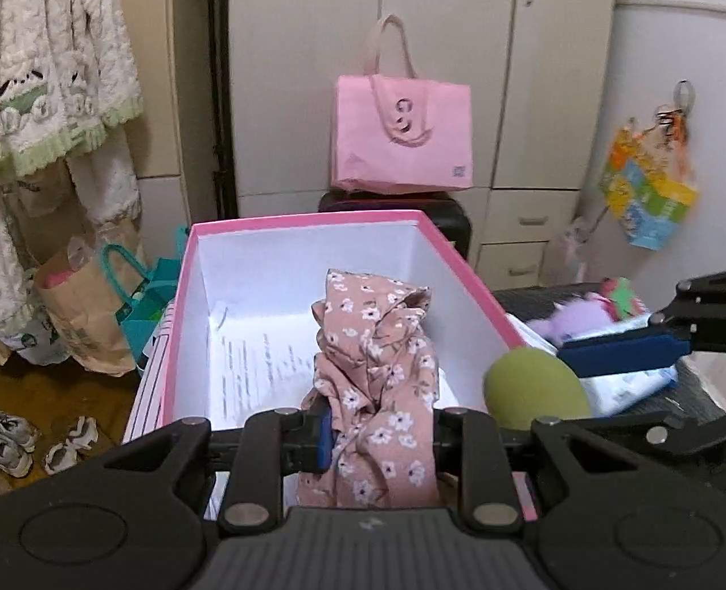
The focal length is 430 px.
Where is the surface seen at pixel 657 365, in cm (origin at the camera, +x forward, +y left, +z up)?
(14.3, -12.1, -2.9)

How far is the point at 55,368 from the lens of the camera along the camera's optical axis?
1130 mm

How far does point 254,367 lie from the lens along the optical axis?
0.35 meters

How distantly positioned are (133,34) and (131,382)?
98.2 centimetres

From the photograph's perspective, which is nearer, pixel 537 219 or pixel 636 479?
pixel 636 479

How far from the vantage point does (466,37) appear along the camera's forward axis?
0.90m

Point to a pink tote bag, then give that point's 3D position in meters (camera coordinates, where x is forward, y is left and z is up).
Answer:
(401, 136), at (0.909, -0.086, 0.356)

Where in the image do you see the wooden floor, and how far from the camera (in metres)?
(48,397), 1.034 metres

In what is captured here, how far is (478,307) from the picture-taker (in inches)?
11.50

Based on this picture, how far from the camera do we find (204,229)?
344 mm

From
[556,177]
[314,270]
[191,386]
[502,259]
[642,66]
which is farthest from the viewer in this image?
[502,259]

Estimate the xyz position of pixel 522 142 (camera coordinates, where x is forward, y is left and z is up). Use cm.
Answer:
(109.7, -45.2, 43.3)

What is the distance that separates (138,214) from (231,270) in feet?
3.10

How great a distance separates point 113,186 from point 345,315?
1105 millimetres

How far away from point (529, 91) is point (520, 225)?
16.90 inches

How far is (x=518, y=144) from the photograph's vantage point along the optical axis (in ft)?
3.60

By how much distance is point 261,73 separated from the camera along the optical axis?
2.875 ft

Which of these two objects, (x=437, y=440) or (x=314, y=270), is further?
(x=314, y=270)

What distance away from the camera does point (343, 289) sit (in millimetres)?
145
